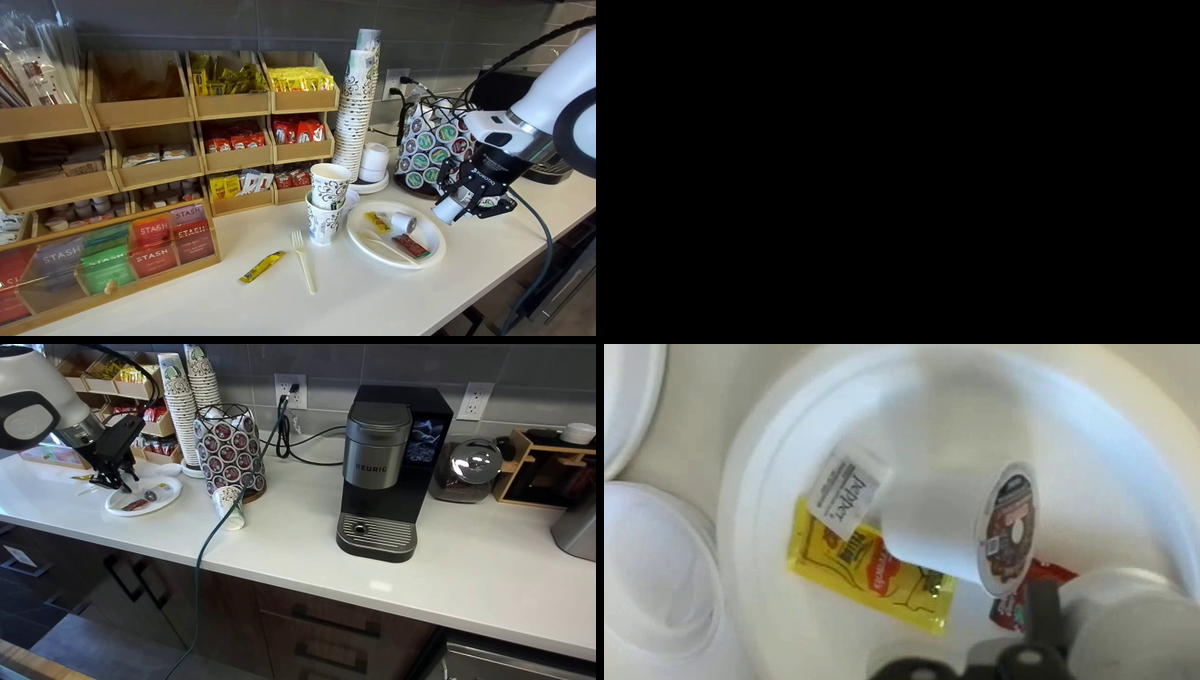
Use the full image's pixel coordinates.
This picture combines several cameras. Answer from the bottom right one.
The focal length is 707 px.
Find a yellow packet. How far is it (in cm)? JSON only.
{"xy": [871, 568], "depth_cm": 30.6}
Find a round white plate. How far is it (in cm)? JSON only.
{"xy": [1093, 425], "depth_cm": 25.5}
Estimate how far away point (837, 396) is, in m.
0.280
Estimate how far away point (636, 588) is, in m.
0.353
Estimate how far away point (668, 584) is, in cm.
34.3
